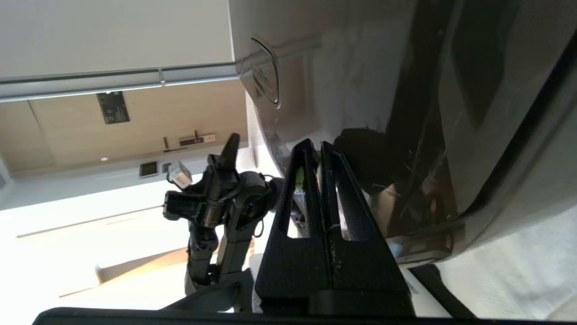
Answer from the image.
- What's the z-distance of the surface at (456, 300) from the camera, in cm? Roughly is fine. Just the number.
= 35
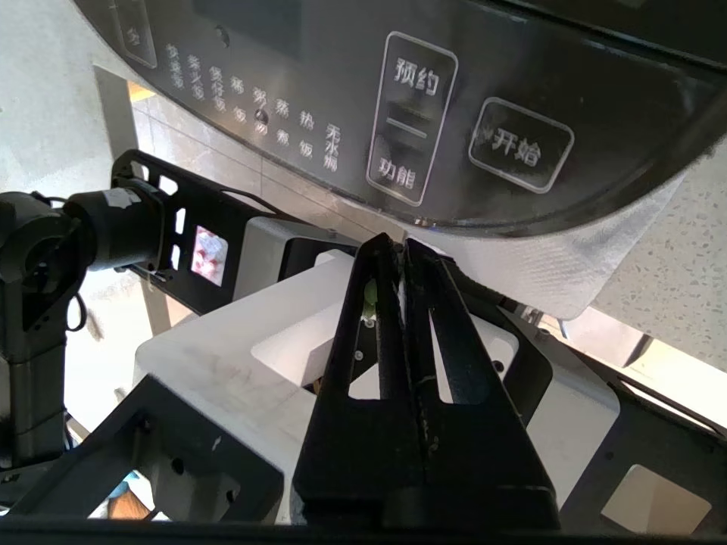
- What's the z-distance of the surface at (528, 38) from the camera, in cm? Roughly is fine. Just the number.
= 10
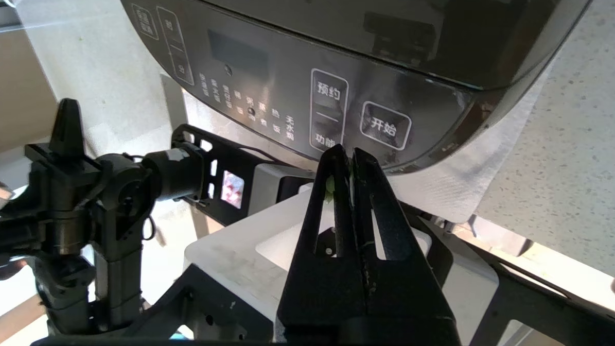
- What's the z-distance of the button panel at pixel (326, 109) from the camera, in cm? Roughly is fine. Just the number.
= 15
